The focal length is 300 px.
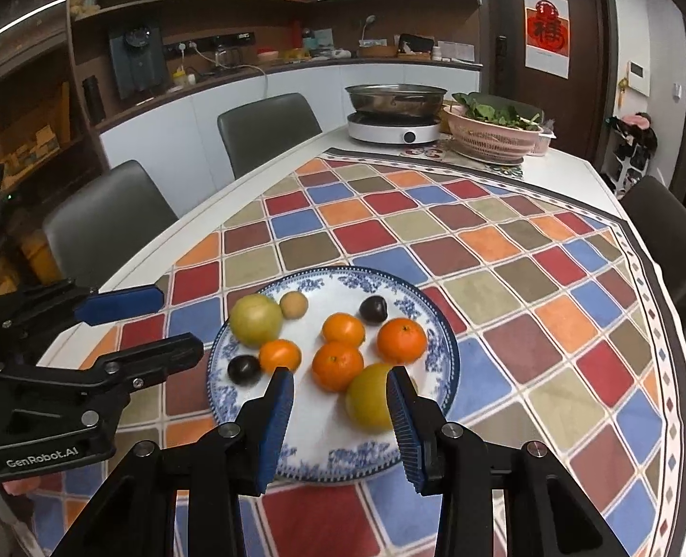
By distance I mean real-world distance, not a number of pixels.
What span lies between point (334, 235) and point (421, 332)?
0.207 metres

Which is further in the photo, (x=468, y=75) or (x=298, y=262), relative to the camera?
(x=468, y=75)

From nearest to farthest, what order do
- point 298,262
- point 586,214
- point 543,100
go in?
point 298,262 < point 586,214 < point 543,100

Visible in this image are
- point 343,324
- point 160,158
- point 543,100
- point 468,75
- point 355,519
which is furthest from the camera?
point 543,100

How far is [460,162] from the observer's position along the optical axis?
0.597m

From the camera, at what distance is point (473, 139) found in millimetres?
551

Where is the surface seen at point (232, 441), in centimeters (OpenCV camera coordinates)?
(-3.1, 4.5, 6.9)

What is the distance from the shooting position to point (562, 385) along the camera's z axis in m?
0.203

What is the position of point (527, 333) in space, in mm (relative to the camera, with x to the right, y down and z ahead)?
(186, 52, 251)

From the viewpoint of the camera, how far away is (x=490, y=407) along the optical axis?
20.2 centimetres

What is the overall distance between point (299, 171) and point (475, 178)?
0.362 meters

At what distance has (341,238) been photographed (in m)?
0.390

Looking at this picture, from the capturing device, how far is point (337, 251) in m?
0.368

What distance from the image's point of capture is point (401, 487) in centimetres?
16.5

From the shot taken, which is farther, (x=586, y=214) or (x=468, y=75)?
(x=468, y=75)

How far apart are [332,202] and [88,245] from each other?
2.217 feet

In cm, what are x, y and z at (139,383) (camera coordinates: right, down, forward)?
(-8.4, 4.2, 9.5)

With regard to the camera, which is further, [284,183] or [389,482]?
[284,183]

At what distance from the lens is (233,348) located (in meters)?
0.255

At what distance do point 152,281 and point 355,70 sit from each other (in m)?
1.852

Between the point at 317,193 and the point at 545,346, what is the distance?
16.47 inches

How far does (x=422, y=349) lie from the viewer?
226 mm

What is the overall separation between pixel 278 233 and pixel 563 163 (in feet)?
2.736
